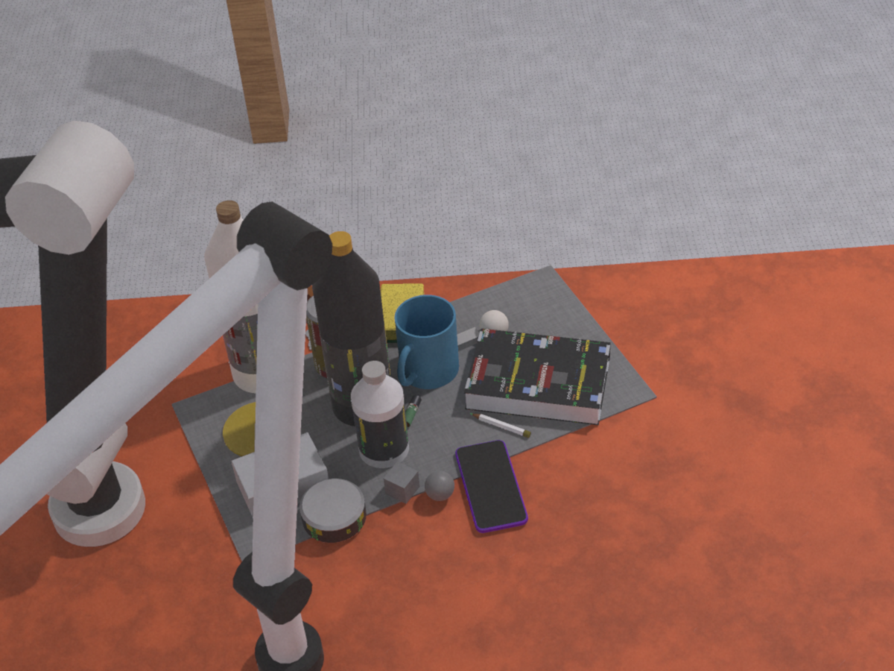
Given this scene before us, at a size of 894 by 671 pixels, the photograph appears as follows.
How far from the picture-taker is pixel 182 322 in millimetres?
1231

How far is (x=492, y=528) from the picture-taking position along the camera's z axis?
176.5cm

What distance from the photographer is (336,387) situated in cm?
186.6

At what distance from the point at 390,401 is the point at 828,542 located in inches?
23.18

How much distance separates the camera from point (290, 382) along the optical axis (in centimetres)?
134.5

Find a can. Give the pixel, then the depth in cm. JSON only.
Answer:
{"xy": [333, 511], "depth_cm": 176.3}

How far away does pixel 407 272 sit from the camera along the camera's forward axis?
331.8 centimetres

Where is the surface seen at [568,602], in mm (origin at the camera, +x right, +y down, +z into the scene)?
(151, 331, 1692)

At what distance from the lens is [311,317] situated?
1897 millimetres

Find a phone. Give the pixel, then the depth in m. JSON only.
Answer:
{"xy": [491, 486], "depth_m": 1.812}

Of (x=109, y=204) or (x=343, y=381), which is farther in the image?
(x=343, y=381)

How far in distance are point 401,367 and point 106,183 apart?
61.4 cm

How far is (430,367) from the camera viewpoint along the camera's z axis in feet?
6.301

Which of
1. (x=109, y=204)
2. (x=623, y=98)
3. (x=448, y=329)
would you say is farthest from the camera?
(x=623, y=98)

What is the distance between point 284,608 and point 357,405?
348 millimetres

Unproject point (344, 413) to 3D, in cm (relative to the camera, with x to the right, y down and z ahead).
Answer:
(-14.3, 10.8, 189.7)

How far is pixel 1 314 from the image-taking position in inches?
83.18

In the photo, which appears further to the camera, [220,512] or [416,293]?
[416,293]

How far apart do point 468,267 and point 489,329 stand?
53.06 inches
